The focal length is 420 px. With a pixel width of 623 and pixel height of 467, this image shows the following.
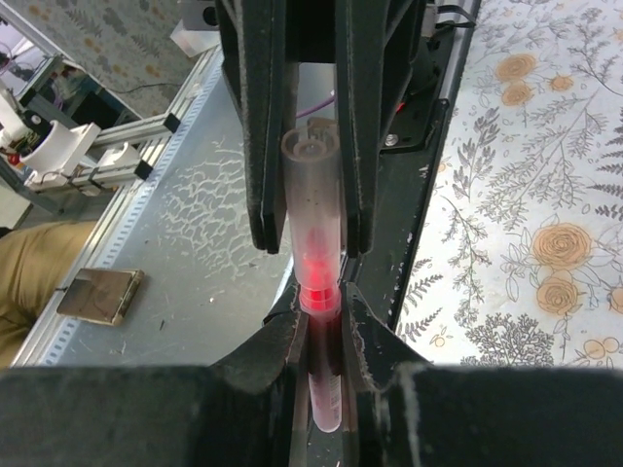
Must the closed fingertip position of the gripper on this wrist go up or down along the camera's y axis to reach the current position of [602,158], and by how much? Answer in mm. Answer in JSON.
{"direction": "up", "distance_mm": 80}

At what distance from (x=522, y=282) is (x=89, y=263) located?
24.98 inches

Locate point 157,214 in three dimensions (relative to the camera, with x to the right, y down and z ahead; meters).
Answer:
(-0.232, -0.028, 0.645)

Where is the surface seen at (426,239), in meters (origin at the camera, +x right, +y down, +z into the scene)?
(0.104, 0.006, 0.373)

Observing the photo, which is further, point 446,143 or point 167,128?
point 167,128

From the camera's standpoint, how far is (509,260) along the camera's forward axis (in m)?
0.323

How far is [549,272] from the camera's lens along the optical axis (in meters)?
0.301

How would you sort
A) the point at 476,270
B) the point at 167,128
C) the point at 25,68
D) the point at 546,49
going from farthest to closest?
the point at 25,68 → the point at 167,128 → the point at 546,49 → the point at 476,270

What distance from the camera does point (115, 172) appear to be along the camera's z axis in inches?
29.76

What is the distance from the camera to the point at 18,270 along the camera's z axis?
88.4cm

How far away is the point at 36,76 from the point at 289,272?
6.577ft

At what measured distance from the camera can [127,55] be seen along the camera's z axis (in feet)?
6.927

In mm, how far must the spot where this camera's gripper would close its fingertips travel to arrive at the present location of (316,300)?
45

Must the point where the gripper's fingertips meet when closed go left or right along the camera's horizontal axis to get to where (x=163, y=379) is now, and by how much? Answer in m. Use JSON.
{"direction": "left", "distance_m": 0.017}

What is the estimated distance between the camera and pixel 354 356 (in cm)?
8.4

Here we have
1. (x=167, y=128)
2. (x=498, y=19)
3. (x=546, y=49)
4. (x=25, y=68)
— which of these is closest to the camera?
(x=546, y=49)

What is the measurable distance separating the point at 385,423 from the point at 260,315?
38.9cm

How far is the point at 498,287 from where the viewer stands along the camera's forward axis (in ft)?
1.038

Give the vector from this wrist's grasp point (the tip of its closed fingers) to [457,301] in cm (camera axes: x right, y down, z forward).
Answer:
(11.0, 3.4, 17.9)

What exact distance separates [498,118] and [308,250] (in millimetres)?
378

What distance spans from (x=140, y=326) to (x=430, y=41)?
1.620ft

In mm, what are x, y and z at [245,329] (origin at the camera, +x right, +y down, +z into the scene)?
(-66, 97, 428)

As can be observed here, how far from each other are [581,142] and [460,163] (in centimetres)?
10.1

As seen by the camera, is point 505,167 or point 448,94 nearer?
point 505,167

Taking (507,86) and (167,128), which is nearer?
(507,86)

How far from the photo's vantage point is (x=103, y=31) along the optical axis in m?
2.028

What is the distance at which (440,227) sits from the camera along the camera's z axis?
1.220ft
